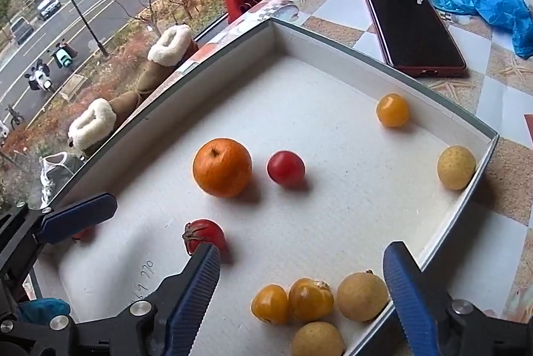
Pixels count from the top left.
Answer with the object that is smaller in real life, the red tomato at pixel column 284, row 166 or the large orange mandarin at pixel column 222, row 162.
red tomato

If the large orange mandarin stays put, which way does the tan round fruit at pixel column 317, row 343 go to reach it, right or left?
left

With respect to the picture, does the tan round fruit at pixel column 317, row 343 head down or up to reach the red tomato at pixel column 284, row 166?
up

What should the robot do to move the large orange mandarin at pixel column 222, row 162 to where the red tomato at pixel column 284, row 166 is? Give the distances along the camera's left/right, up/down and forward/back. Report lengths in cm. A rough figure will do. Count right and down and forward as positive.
[+4, +0, +1]

